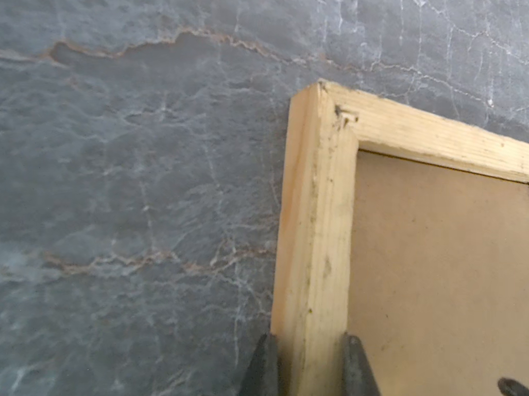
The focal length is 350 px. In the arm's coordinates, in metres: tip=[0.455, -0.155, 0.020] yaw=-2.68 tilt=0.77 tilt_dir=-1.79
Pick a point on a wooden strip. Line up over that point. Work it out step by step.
Wooden strip: pixel (309, 316)
Where the gripper would land: (309, 354)
Gap right in the image ≈ -0.004 m
Gap up in the image ≈ 0.011 m
Image right, in the arm's axes = (cos(yaw), sin(yaw)) = (cos(-2.68), sin(-2.68)) = (-0.895, -0.445)
Image up, in the arm's axes = (-sin(yaw), cos(yaw)) = (0.445, -0.895)
Move = gap right × image right + gap up × image up = -0.004 × (-0.895, -0.445) + 0.011 × (0.445, -0.895) = (0.008, -0.008) m
Goal = tip + move = (0.455, -0.155) + (0.008, -0.008) = (0.463, -0.163) m
Length of the move = √(0.008² + (-0.008)²) = 0.011 m
Lined up already (within 0.02 m)? 0.011 < 0.02, so yes
